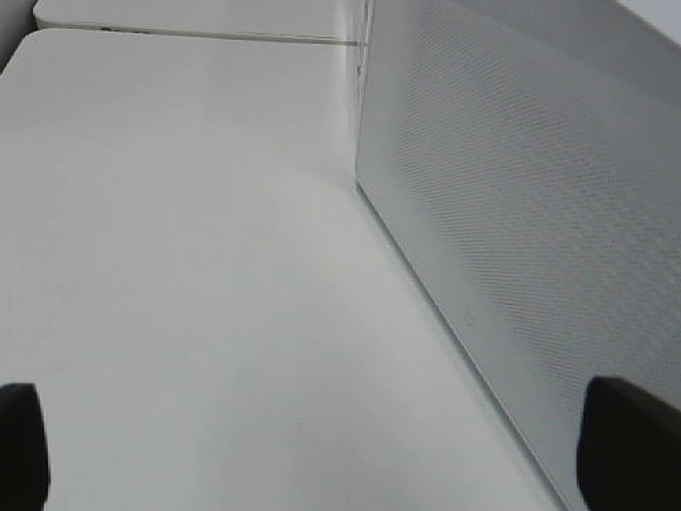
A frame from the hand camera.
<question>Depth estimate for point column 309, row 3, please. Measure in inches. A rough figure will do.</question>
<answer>Somewhere near 29 in.</answer>
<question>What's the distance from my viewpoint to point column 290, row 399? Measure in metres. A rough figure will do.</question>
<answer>It's roughly 0.39 m from the lens.</answer>
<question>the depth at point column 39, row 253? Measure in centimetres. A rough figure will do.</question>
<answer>Close to 46 cm.</answer>
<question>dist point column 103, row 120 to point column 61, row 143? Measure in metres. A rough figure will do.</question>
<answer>roughly 0.04 m</answer>
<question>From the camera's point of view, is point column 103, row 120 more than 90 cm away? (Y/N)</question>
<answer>N.</answer>
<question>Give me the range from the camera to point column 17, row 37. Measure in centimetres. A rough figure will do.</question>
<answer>Looks like 69 cm.</answer>
